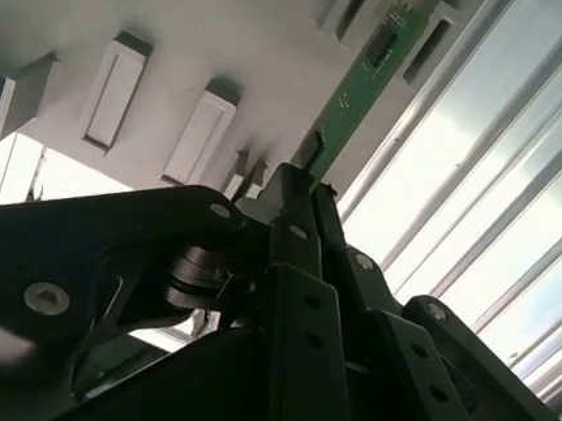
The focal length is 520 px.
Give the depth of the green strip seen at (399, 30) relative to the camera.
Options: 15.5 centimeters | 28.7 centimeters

15.5 centimeters

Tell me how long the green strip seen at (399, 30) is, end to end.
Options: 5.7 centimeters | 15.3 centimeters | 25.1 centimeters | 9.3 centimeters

5.7 centimeters

